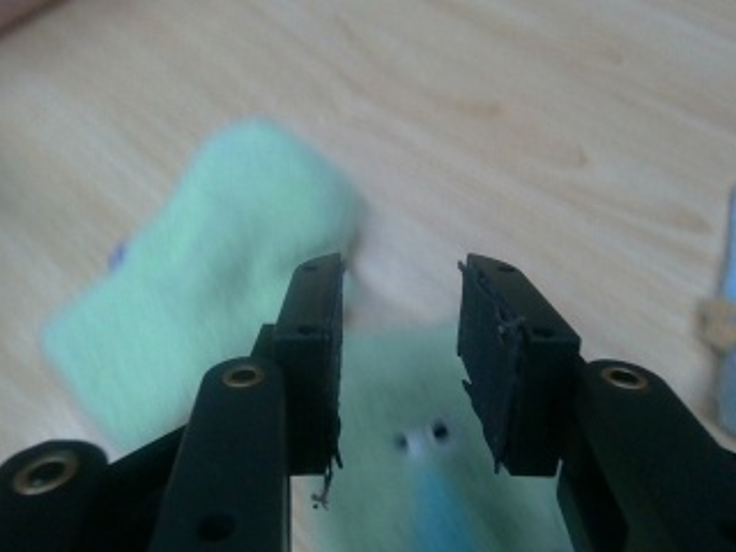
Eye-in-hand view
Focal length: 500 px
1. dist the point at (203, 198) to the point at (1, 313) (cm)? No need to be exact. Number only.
9
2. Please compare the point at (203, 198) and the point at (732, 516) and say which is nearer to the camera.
point at (732, 516)
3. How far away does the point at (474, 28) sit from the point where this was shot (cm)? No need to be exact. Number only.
24
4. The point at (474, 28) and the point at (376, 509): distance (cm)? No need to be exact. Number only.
22
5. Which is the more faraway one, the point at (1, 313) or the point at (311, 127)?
point at (311, 127)
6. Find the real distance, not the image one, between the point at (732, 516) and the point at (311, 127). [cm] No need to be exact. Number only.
20
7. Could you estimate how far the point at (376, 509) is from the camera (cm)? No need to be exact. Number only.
11
